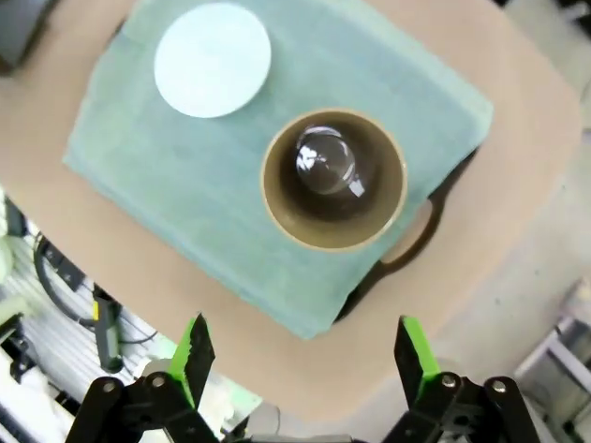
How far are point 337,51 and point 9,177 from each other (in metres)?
0.50

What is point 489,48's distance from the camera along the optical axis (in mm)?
305

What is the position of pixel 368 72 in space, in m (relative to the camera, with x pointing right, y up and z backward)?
(0.073, 0.151, -0.317)

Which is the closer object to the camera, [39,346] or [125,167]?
[125,167]

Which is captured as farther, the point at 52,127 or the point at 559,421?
the point at 559,421

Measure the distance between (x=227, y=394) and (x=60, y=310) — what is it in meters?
0.40

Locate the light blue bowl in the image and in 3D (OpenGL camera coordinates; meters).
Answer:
(212, 58), at (-0.078, 0.153, -0.287)

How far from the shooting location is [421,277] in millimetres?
378

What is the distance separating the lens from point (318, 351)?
1.356 feet

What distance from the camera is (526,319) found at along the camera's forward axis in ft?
4.31

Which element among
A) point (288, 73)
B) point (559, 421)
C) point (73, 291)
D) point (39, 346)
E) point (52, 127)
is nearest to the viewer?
point (288, 73)

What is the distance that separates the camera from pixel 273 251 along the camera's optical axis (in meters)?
0.37

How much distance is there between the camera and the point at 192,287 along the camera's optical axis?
15.89 inches

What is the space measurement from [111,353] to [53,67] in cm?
52.1

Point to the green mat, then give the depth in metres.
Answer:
(182,182), 0.362 metres

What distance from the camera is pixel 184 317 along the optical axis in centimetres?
41.5

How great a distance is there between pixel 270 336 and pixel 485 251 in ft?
0.94

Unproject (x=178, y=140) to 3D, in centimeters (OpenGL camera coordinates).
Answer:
(-12.9, 8.9, -35.3)

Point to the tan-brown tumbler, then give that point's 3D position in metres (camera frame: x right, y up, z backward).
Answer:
(381, 213), at (0.057, 0.006, -0.218)

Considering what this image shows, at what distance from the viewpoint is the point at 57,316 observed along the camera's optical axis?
613 millimetres
